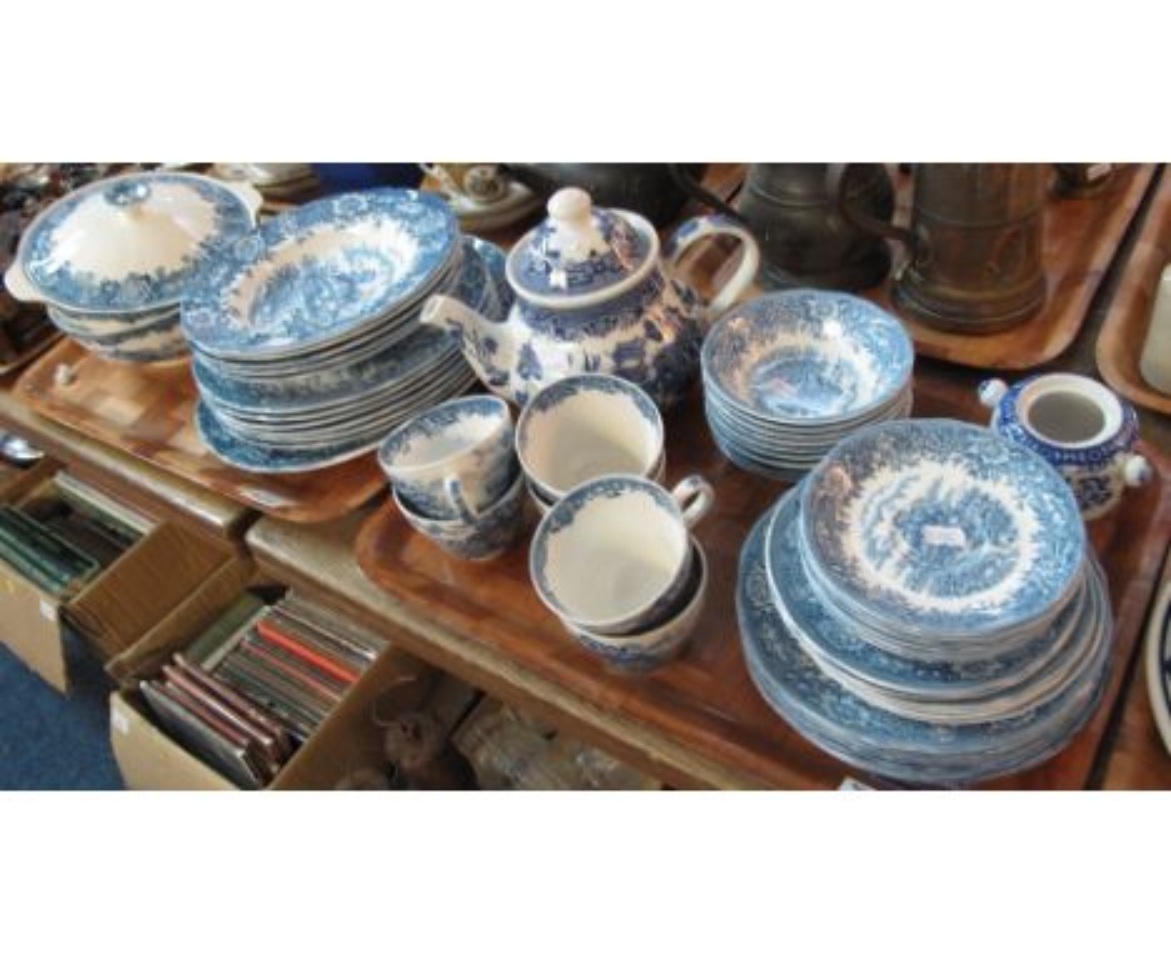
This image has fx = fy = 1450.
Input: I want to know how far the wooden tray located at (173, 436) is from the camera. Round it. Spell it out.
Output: one hundred twenty-five centimetres
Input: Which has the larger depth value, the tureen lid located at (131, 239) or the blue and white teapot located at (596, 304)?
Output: the tureen lid
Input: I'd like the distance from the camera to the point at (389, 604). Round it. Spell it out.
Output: one hundred ten centimetres
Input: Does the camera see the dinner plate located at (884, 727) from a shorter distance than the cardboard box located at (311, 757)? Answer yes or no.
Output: yes
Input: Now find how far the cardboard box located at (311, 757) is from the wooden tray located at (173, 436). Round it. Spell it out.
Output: thirty-four centimetres
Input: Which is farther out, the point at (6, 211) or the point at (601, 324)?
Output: the point at (6, 211)
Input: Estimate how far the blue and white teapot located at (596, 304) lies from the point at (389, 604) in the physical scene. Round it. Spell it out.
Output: twenty-eight centimetres
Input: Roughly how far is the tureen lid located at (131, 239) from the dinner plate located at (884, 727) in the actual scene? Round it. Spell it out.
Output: seventy-six centimetres
